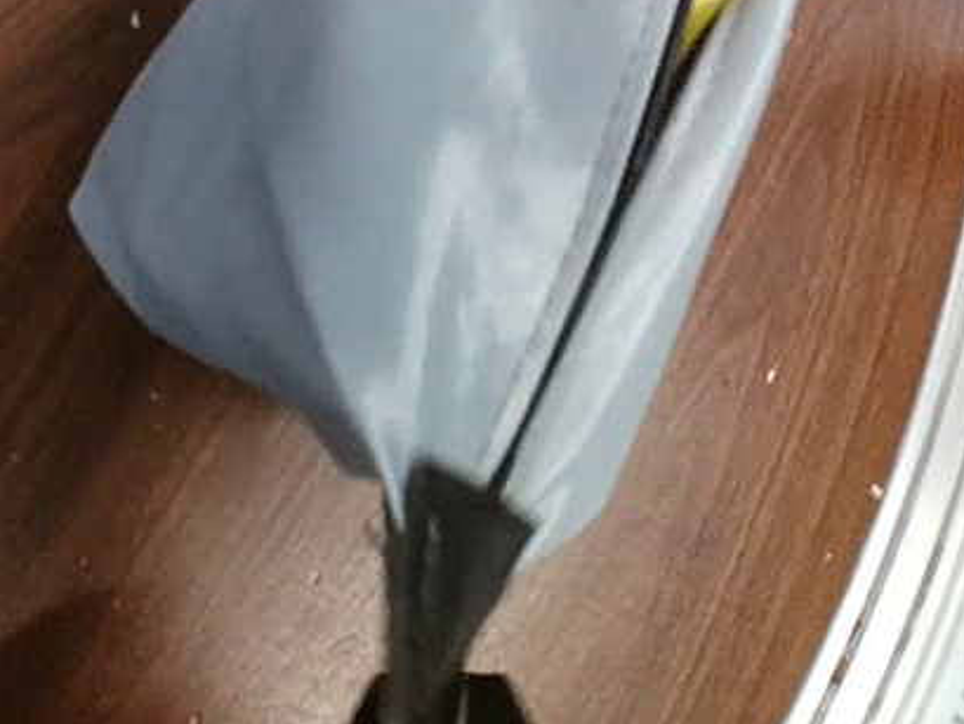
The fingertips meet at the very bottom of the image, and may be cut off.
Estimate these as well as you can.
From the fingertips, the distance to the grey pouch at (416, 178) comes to 2.6 inches.
